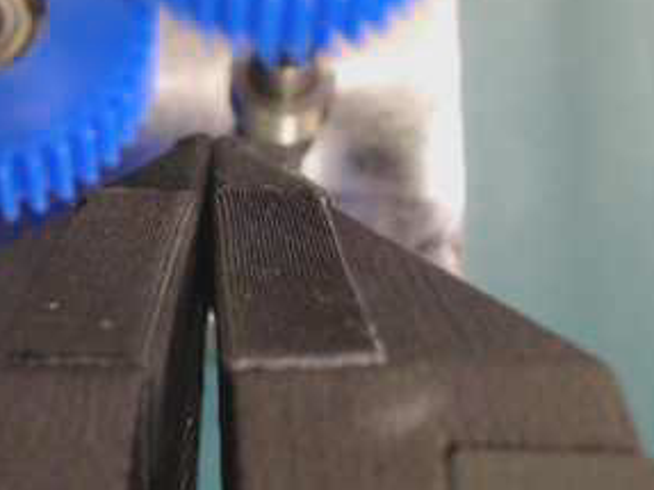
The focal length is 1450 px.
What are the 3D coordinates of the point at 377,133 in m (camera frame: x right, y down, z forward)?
(0.011, -0.025, 0.325)

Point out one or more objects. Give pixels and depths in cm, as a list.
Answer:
- plate (418, 142): 32.6 cm
- shaft (283, 87): 28.9 cm

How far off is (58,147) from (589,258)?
0.135m

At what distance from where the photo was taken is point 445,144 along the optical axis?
327mm

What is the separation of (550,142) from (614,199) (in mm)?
21

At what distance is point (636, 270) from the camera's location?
34.1 cm

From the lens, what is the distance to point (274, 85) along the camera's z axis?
11.35 inches

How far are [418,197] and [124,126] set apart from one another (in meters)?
0.071

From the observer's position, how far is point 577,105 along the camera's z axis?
36.1cm

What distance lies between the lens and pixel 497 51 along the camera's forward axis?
366mm

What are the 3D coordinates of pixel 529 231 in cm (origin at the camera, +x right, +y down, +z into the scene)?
(4.7, -0.3, 34.3)

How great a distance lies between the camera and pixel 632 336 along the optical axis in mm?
334

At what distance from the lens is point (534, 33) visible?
370 millimetres

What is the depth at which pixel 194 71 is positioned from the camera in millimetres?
323
